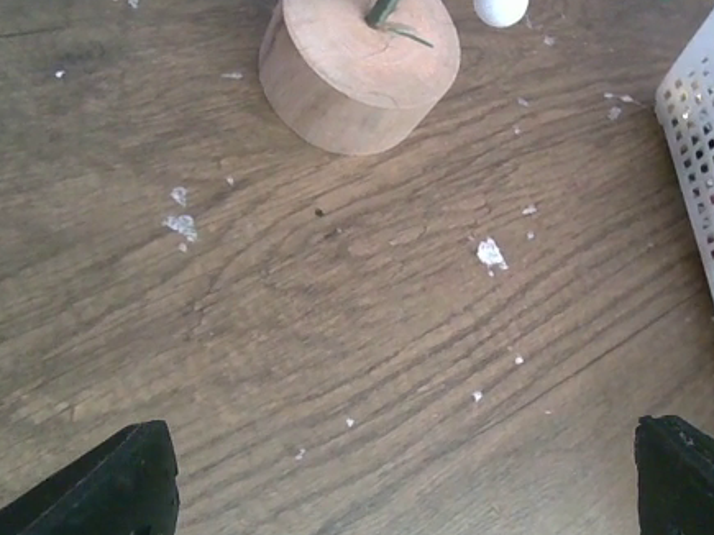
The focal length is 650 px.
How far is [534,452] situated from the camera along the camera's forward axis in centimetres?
32.4

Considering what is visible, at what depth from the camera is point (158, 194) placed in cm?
29.6

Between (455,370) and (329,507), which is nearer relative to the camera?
(329,507)

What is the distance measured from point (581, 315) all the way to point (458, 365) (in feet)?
0.290

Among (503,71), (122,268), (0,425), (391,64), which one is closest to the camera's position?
(0,425)

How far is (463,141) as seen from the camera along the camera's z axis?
14.54 inches

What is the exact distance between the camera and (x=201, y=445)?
10.66 inches

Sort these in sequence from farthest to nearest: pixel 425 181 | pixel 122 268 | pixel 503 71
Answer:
pixel 503 71 → pixel 425 181 → pixel 122 268

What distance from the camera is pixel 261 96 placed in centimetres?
33.0

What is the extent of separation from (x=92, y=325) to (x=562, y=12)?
36.8 centimetres

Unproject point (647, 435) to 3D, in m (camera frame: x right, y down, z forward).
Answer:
(0.041, 0.024, 0.089)

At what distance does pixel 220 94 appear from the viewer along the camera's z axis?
0.323 meters

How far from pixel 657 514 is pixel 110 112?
28.3cm

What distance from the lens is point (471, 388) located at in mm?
323

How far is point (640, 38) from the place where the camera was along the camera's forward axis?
46.3cm

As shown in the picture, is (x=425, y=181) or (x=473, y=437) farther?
(x=425, y=181)

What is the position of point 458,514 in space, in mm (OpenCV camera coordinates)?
(47, 113, 301)

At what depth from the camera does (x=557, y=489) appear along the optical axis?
1.057 ft

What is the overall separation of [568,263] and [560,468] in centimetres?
11.5

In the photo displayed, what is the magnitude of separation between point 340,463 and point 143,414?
8.5 cm

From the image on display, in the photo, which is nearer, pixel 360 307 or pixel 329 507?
pixel 329 507

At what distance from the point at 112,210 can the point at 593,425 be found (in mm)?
263

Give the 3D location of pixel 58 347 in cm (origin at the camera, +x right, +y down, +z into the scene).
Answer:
(-11.7, 3.1, 26.3)
